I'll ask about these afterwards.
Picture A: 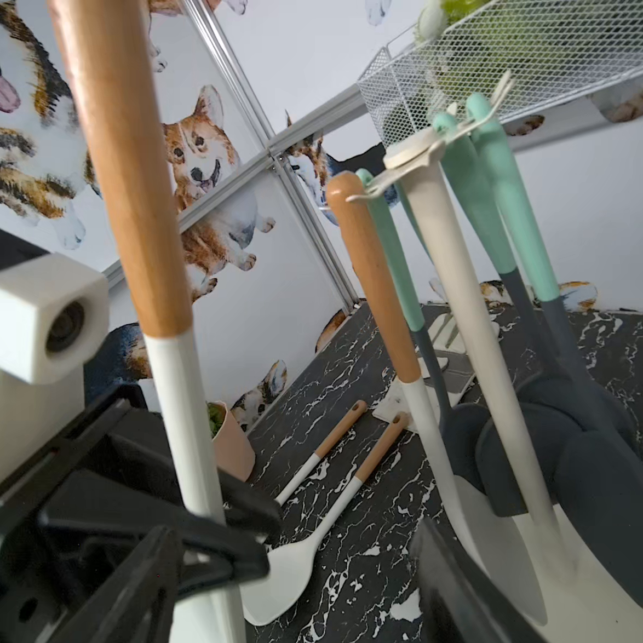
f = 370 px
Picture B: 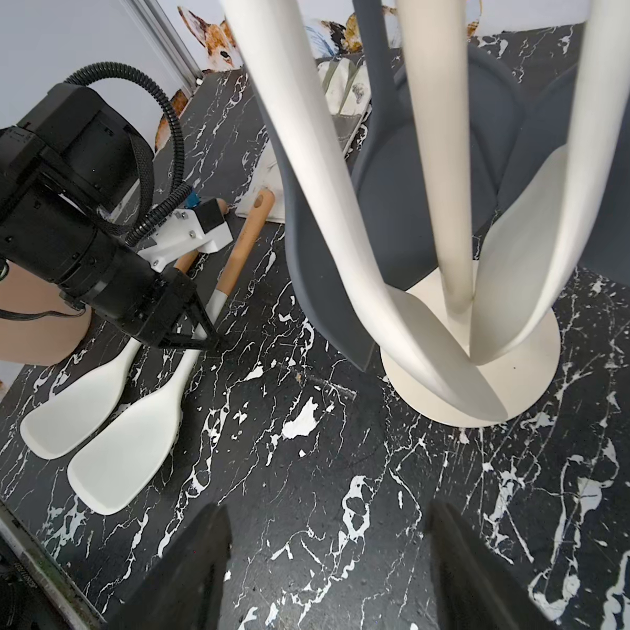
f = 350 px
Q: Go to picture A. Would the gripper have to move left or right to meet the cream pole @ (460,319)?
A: right
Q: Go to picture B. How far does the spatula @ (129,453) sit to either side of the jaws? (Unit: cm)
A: left 19.8
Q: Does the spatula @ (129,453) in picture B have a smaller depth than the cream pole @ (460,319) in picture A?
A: No.
